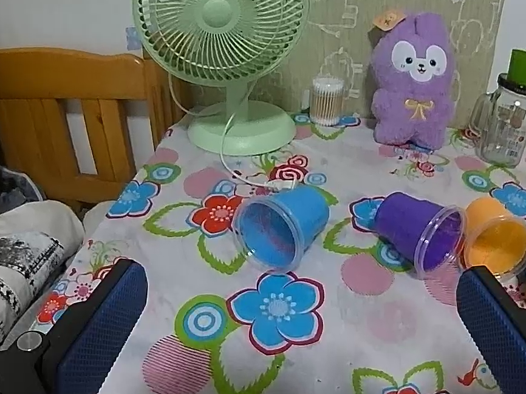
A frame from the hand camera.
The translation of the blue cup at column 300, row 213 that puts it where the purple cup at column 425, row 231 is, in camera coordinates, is 0.115m to the right, 0.017m down and 0.019m back.
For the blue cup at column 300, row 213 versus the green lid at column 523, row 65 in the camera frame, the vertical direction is down.
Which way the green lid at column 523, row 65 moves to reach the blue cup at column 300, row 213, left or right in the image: left.
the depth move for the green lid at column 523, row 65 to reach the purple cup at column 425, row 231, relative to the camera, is closer
